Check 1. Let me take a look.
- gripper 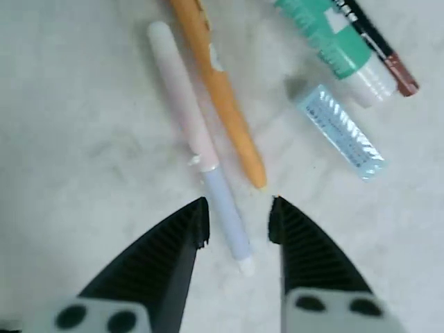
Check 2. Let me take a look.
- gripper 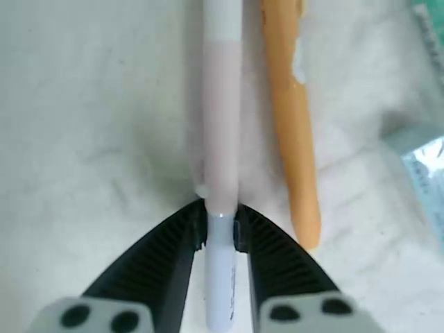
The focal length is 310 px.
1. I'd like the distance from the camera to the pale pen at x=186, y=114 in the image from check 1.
Approximately 163 mm.
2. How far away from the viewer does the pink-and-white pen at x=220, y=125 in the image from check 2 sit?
Approximately 124 mm.
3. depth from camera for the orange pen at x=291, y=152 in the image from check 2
Approximately 125 mm.
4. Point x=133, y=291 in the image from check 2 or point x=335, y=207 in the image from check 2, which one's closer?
Point x=133, y=291 in the image from check 2.
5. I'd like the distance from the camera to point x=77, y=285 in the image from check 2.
Approximately 155 mm.
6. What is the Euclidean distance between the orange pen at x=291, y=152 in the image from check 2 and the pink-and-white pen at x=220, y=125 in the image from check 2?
Approximately 30 mm.
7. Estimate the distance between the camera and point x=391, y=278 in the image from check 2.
Approximately 162 mm.
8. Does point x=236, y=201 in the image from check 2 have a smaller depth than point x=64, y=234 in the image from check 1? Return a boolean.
True
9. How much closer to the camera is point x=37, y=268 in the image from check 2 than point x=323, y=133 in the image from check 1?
32 mm.
